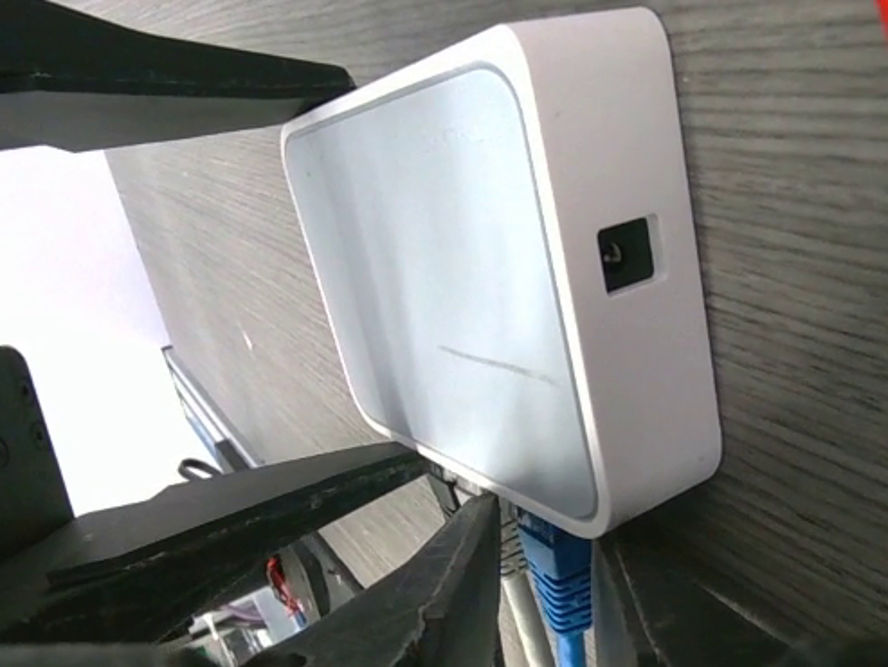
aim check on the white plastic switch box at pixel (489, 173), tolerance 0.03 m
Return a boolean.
False
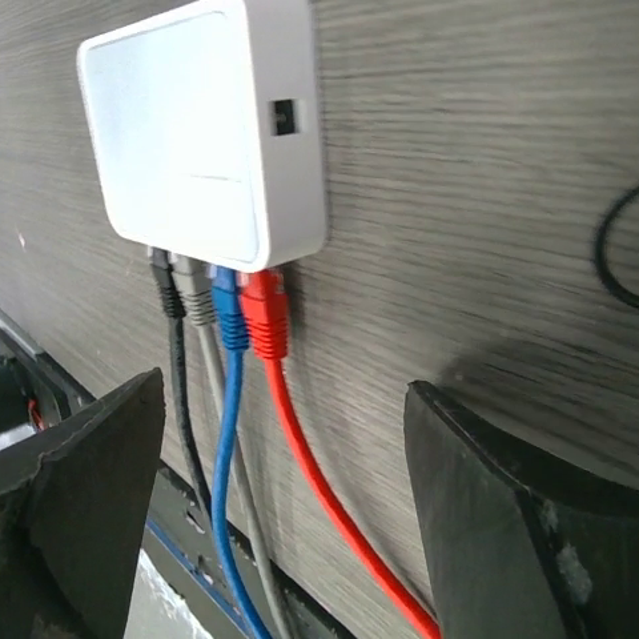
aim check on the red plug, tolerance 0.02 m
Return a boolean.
True
